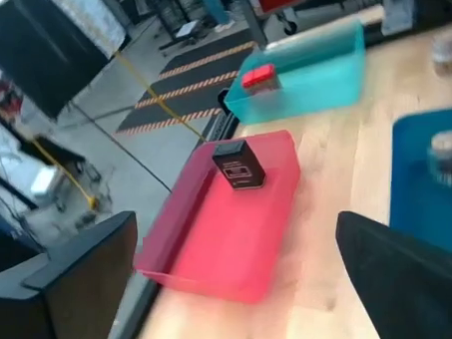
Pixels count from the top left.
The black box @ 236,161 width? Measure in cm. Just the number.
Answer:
6.1
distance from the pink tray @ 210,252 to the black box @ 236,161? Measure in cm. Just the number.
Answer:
14.6
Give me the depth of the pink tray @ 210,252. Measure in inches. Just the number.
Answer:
19.3
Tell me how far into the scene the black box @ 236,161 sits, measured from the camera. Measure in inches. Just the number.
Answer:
19.8
